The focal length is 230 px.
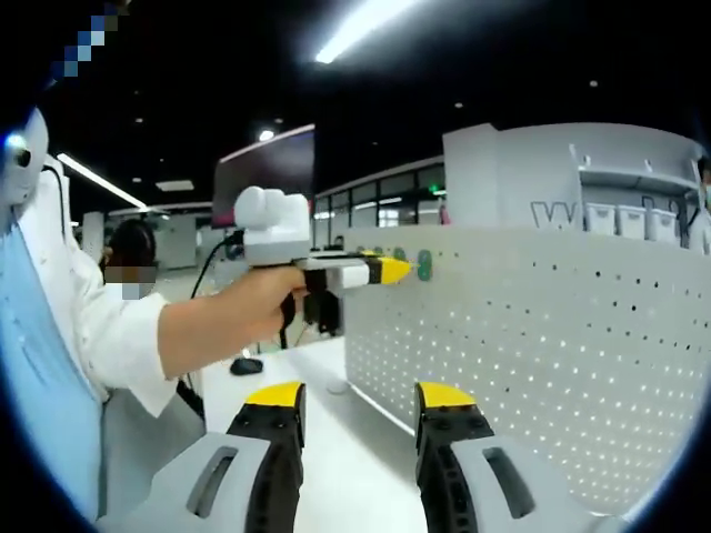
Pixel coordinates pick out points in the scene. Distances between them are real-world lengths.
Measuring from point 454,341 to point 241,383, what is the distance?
50.9 centimetres

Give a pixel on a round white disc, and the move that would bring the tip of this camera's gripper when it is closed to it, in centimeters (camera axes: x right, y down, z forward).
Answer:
(337,388), offset (-6.5, 21.9, 38.9)

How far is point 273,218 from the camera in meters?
0.195

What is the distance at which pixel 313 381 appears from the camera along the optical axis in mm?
543

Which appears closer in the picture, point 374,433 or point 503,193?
point 374,433

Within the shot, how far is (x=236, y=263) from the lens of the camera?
3795 mm

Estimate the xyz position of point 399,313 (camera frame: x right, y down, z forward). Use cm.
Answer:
(6.5, 6.5, 37.7)

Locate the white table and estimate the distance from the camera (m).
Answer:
(333,444), 0.336 m

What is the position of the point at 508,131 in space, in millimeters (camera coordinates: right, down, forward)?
(1820, -1748, 2058)

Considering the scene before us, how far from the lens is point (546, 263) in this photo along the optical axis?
7.31 inches

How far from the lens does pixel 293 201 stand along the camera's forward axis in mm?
206

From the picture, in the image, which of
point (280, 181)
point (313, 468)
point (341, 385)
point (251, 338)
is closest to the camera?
point (251, 338)

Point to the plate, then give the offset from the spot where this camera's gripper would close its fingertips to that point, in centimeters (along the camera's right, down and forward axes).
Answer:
[534,333], offset (17.9, 1.0, 7.0)

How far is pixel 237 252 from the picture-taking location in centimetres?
424.5

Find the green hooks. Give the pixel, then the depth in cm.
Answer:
(423, 263), 32.6 cm

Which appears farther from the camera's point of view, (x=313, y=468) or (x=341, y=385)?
(x=341, y=385)

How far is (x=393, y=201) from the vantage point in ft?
14.729

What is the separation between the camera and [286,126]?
8.236ft

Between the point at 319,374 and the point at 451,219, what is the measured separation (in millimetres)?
2705

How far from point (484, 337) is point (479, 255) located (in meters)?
0.099

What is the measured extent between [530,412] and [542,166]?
9.258ft
